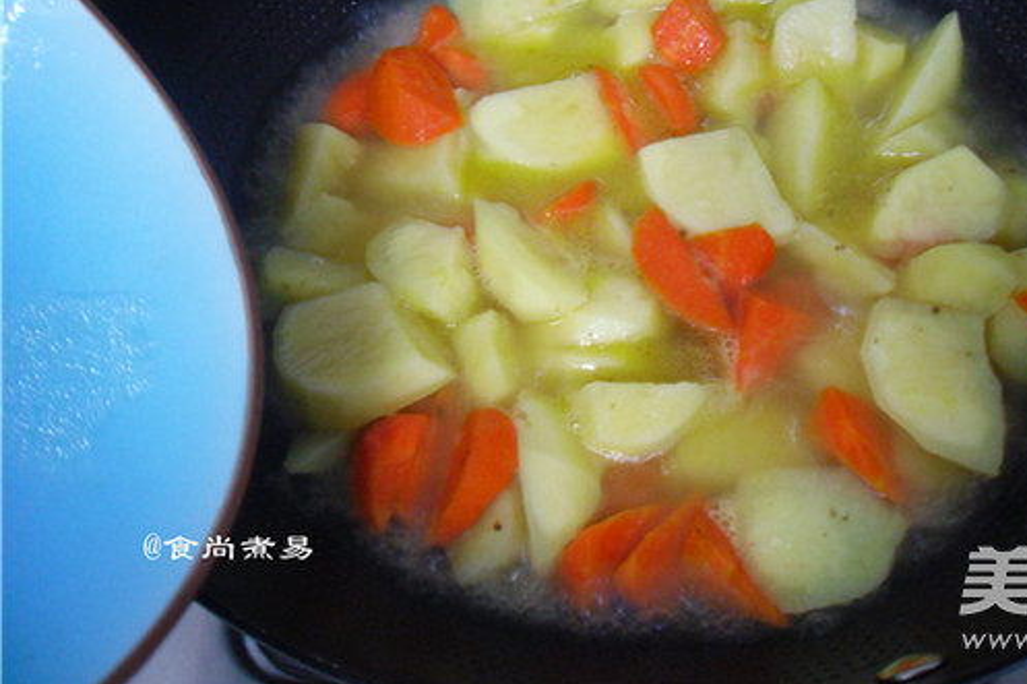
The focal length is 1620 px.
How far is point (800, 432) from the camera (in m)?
0.412
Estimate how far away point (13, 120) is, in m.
0.296
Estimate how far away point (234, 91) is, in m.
0.460
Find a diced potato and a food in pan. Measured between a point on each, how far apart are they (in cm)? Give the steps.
Diced potato: pixel (937, 381), depth: about 40.2 cm
Food in pan: pixel (666, 280), depth: about 42.8 cm
Offset across the image: about 7.0 cm
Depth offset = 42.8 - 40.2 = 2.6 cm
Distance = sqrt(offset across the image^2 + depth offset^2) = sqrt(7.0^2 + 2.6^2) = 7.5 cm
